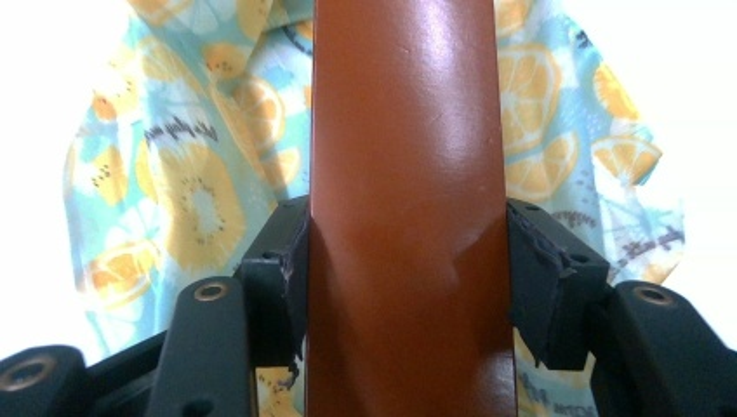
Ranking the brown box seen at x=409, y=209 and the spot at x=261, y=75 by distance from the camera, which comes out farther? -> spot at x=261, y=75
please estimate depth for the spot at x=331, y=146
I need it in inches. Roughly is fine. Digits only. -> 4
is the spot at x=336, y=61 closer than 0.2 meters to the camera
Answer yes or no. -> Yes.
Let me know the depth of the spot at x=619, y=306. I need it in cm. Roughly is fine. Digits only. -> 6
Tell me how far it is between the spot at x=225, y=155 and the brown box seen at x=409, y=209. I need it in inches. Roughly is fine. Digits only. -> 4
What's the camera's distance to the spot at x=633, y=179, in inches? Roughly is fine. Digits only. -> 7
